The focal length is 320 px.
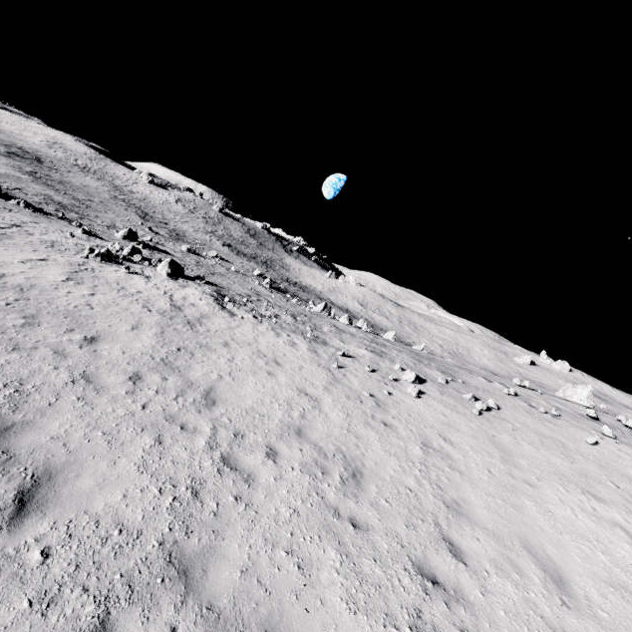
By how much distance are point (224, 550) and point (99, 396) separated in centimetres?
455

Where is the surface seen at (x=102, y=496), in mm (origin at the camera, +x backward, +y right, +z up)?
(-5060, -3394, -2875)

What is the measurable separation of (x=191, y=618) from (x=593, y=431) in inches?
649

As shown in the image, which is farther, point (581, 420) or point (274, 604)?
point (581, 420)

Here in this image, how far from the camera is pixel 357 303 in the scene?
3115 inches

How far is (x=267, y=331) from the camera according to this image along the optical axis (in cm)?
1579

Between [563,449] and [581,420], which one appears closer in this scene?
[563,449]

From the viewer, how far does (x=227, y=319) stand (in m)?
15.6

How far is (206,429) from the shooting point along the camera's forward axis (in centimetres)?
740

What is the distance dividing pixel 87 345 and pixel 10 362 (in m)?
1.86

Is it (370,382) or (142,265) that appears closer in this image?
(370,382)

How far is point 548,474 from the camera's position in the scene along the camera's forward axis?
9.70 meters

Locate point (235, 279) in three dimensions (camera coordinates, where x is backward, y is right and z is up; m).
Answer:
(-35.22, -8.86, 3.99)

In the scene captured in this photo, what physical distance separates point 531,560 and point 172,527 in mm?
7053

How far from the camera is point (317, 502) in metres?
6.36

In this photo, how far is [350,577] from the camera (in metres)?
5.15

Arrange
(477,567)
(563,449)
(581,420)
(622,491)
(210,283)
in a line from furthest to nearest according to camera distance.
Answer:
(210,283) → (581,420) → (563,449) → (622,491) → (477,567)

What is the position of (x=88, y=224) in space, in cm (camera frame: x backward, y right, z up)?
(-3155, -2253, 900)

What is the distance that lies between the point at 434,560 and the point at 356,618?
2.06m

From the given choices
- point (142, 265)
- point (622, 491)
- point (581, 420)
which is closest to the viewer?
point (622, 491)

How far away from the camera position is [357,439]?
887 cm

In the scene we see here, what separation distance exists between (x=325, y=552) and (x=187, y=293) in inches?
611

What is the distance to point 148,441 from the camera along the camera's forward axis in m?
6.46
